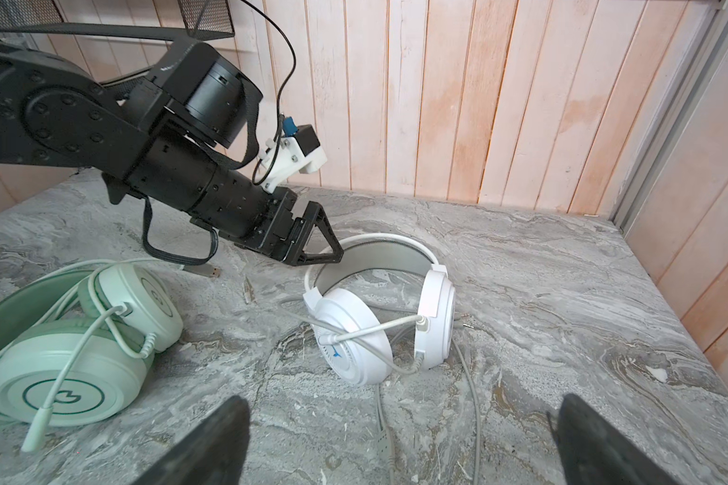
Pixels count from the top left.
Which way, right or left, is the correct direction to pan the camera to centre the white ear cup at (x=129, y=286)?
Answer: left
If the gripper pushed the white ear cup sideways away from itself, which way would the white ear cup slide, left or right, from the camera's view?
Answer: left
